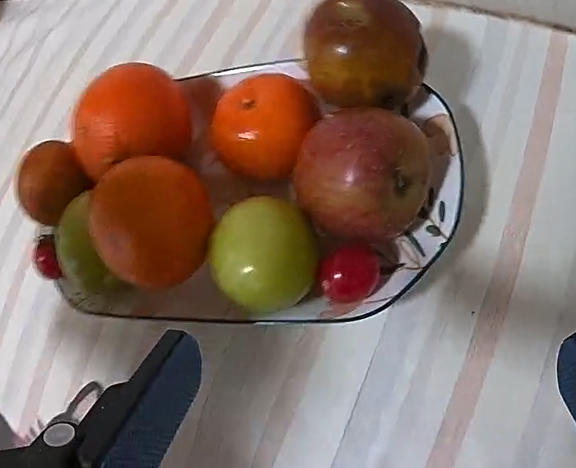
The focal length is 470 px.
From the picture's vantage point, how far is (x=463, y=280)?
0.751 feet

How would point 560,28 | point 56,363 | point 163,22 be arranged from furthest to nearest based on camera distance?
1. point 163,22
2. point 56,363
3. point 560,28

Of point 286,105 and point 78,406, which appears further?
point 78,406

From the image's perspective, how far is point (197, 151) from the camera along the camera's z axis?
29.8 cm

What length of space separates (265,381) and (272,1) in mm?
277

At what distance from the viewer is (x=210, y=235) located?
8.63 inches

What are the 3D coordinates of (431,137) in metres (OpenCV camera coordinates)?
(0.075, -0.051, 0.236)

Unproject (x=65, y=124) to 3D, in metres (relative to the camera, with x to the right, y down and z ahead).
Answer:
(-0.198, -0.090, 0.372)

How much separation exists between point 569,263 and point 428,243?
0.258ft

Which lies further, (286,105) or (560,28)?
(560,28)

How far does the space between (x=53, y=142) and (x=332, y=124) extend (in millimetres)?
183

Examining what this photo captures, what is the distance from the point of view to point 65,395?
285 mm

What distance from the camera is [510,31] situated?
26.6cm

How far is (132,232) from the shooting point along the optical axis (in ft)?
0.674

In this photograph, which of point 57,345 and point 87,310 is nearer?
point 87,310

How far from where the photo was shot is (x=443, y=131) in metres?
0.230

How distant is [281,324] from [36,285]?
20.3cm

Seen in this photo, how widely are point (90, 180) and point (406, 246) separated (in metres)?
0.192

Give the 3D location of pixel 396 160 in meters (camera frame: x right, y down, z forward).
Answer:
(0.045, -0.031, 0.194)

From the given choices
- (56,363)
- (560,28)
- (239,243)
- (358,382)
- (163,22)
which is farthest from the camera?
(163,22)

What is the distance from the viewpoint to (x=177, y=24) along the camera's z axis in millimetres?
367

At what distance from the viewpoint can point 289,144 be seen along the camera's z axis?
9.30 inches

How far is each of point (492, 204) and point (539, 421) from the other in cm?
11.8
